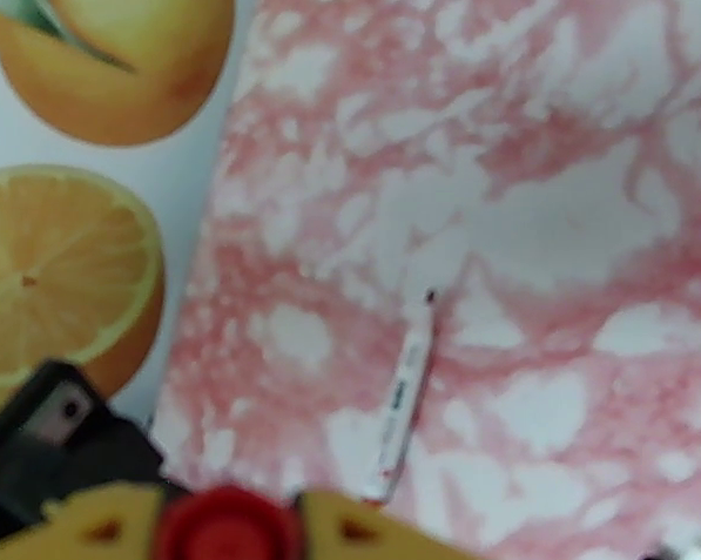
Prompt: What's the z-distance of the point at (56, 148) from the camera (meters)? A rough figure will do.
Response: around 0.73 m

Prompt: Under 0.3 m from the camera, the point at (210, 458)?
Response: no

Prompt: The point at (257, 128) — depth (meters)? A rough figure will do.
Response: around 0.68 m

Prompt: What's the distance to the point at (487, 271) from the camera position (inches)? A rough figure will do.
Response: around 17 in

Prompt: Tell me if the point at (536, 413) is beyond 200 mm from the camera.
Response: yes

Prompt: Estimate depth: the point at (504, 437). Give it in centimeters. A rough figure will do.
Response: around 39 cm

